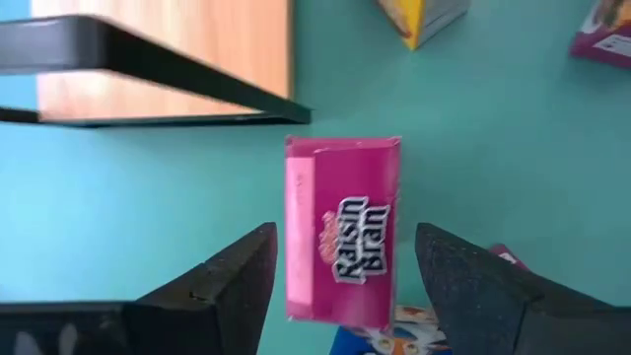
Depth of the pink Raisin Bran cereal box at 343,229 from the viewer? 109 mm
